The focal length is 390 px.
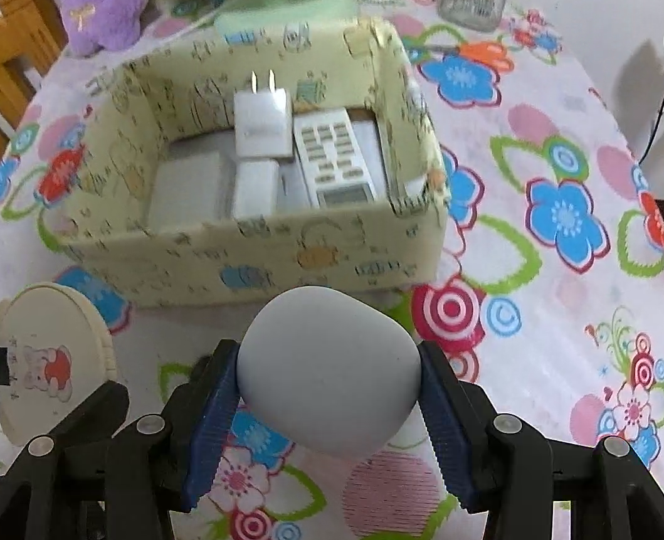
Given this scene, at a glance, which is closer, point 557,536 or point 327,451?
point 327,451

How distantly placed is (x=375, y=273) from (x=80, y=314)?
14.8 centimetres

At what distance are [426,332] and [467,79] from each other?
0.253 metres

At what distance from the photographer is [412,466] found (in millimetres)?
204

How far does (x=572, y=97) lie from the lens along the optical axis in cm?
32.0

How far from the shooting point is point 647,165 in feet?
2.747

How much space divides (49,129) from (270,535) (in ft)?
1.495

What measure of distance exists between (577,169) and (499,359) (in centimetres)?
19.0

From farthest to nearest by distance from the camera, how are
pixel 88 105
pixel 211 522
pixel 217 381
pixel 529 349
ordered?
pixel 88 105 → pixel 529 349 → pixel 211 522 → pixel 217 381

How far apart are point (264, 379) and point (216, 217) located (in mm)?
143

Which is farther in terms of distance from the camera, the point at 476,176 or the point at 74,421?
the point at 476,176

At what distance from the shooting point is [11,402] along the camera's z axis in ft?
0.390

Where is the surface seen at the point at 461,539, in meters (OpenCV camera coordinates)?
(0.078, 0.164, 0.182)

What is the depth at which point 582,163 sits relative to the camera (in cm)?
28.5

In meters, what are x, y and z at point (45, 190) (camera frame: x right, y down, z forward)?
(-0.285, -0.075, 0.300)

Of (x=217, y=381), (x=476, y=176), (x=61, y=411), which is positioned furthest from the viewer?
(x=476, y=176)

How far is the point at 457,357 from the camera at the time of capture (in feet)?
0.750

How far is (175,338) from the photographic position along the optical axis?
240 millimetres

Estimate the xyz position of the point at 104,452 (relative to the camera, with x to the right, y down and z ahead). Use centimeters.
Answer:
(-5.0, 4.1, 6.8)

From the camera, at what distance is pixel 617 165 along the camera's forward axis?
0.284 m

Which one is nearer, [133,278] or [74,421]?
[74,421]

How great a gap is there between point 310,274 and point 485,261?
127 millimetres

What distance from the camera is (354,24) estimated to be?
0.712 ft
